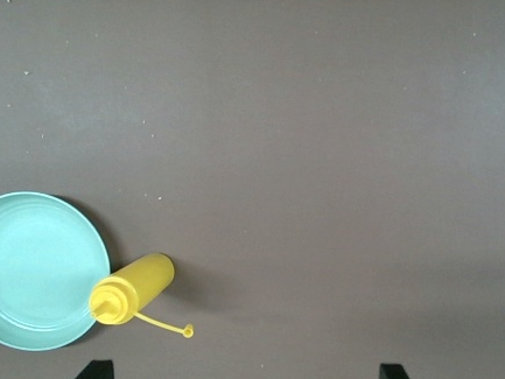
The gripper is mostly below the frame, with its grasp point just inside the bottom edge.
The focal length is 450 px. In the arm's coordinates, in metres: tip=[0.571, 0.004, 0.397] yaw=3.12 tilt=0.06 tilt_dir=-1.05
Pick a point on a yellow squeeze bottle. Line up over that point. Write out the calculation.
Yellow squeeze bottle: at (118, 297)
Going straight down, the gripper lands at: (279, 237)
Error right in the image ≈ -0.145 m
Error up in the image ≈ -0.036 m
Image right, in the arm's axes = (cos(yaw), sin(yaw)) = (cos(3.12), sin(3.12)) = (-1.000, 0.022)
Image up, in the arm's axes = (-sin(yaw), cos(yaw)) = (-0.022, -1.000)
Move = error right * image right + error up * image up = -0.145 * (-1.000, 0.022) + (-0.036) * (-0.022, -1.000) = (0.146, 0.033) m
Target = tip + move = (0.571, 0.004) + (0.146, 0.033) = (0.717, 0.037) m
Distance to move = sqrt(0.146^2 + 0.033^2) = 0.150 m
Lined up before the move (within 0.02 m)? 0.150 >= 0.02, so no
